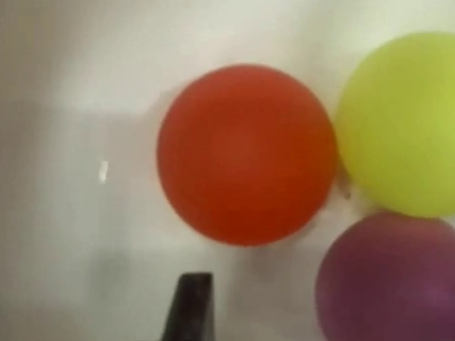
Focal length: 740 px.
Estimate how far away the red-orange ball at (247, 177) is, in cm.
15.3
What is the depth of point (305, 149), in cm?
14.8
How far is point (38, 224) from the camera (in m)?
0.17
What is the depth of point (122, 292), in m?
0.18
